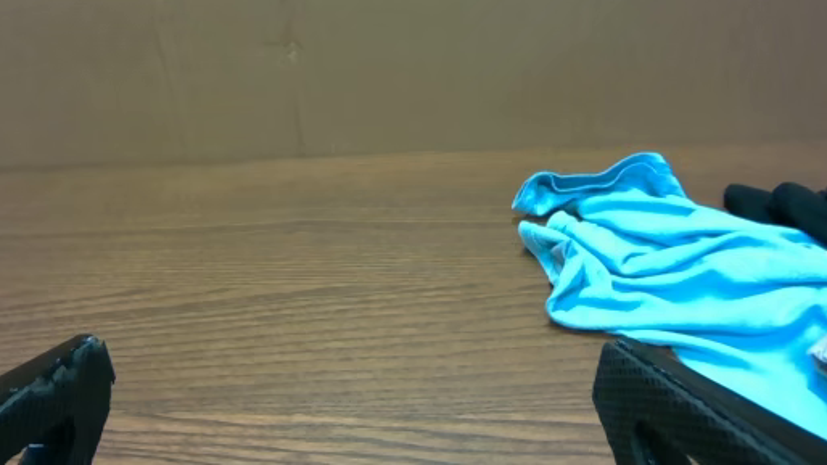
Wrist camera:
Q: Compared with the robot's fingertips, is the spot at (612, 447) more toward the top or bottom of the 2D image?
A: bottom
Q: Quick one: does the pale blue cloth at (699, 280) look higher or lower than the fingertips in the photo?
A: higher
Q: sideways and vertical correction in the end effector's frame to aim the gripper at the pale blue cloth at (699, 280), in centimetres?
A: 23.2 centimetres to the right, then 13.9 centimetres down
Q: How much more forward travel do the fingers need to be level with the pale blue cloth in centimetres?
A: about 21.6 centimetres
